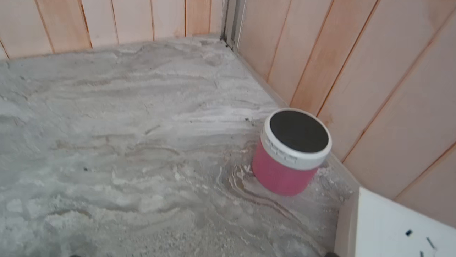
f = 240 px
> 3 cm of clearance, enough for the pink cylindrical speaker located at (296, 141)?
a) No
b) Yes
a
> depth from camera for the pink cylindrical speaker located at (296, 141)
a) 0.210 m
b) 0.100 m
a
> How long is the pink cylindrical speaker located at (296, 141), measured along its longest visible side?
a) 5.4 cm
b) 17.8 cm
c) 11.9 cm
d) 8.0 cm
d
